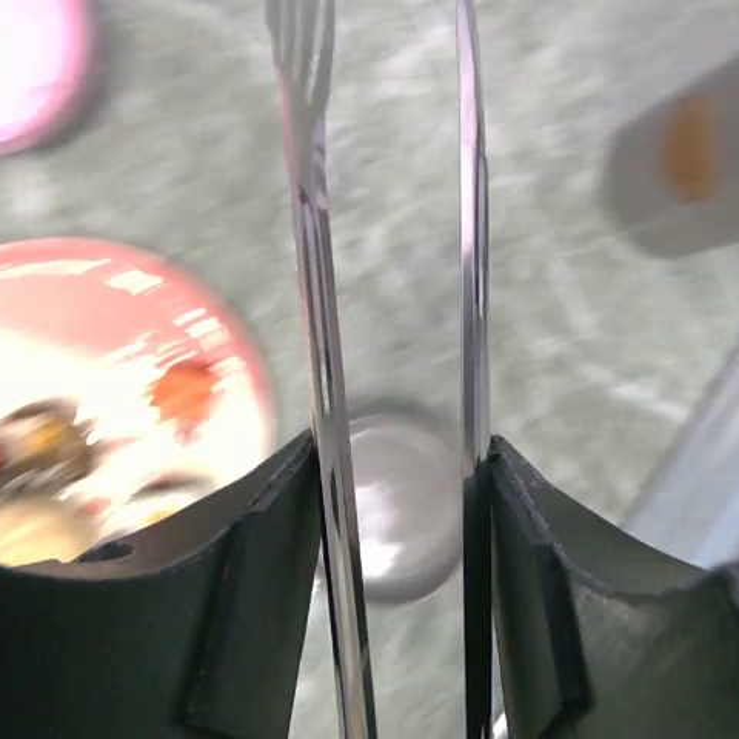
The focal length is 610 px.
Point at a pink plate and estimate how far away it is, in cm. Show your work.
Position in the image: (83, 322)
Endpoints: (106, 242), (106, 516)
Apparent size = 516 - 242 = 274 px
True size ≈ 15.0 cm
Distance from the camera = focal length · true size / apparent size = 610 · 15.0 / 274 = 33.4 cm
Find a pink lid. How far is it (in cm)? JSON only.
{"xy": [11, 54], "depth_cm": 31.5}
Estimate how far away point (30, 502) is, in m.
0.307
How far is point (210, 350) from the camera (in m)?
0.343
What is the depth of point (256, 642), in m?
0.090
